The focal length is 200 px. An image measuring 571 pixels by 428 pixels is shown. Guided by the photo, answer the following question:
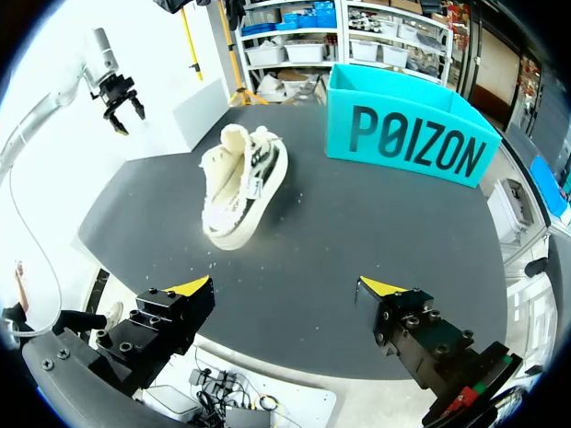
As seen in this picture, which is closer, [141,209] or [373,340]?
[373,340]

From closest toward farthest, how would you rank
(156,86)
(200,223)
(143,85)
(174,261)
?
(174,261) < (200,223) < (143,85) < (156,86)

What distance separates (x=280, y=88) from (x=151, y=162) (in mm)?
2245

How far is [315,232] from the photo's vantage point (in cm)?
29.7

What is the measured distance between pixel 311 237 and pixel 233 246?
4.66 inches

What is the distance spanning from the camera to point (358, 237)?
0.925 ft

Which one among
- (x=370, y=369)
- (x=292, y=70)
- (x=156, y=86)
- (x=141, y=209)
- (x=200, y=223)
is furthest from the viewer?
(x=292, y=70)

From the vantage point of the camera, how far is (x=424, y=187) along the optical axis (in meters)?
0.323

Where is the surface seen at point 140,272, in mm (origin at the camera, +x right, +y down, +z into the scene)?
(-275, 112, 281)

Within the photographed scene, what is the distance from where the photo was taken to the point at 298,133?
47.3cm

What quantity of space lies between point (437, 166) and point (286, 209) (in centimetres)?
33.5

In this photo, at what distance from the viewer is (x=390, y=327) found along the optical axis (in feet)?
0.207

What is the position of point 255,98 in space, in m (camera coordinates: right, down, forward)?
(-0.335, -1.299, 1.886)

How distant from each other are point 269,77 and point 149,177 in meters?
2.327

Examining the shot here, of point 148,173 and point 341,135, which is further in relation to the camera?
point 148,173

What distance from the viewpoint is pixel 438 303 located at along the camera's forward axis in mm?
197

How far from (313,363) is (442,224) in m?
0.313

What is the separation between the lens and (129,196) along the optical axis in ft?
1.384

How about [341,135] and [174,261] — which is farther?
[341,135]

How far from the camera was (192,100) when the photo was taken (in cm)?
44.4

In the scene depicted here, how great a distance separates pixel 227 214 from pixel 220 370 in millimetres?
795

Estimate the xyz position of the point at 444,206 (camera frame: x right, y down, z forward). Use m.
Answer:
(0.314, -0.014, 0.290)

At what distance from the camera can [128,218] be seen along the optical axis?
37.0 cm
